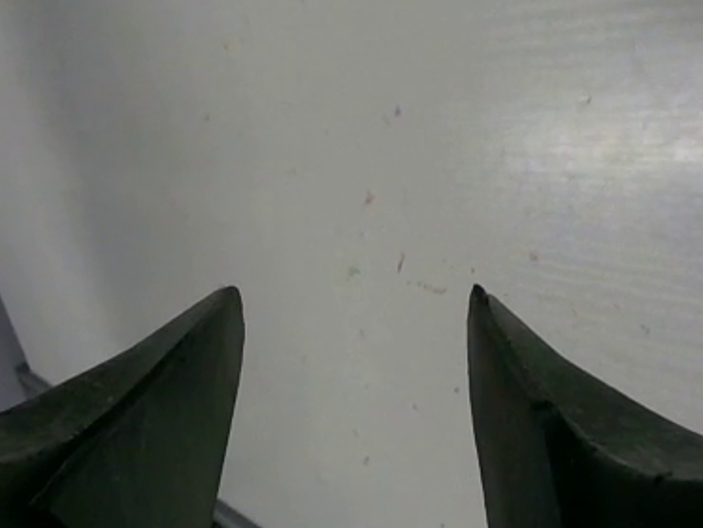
> Between the spot at pixel (641, 300) and the spot at pixel (417, 219), what's closest to the camera?
A) the spot at pixel (641, 300) B) the spot at pixel (417, 219)
A)
> Tell me the distance between the camera and the spot at pixel (423, 23).
A) 23 cm B) 9 cm C) 14 cm D) 6 cm
A)
> What distance separates the spot at pixel (336, 363) from the camera?
A) 35 cm B) 17 cm C) 4 cm D) 8 cm
A)
> distance from camera to the spot at pixel (692, 223)?
A) 27 cm B) 19 cm
B)
> Estimate the distance from the camera to the spot at pixel (72, 119).
A) 65 cm B) 32 cm C) 92 cm D) 46 cm
D)
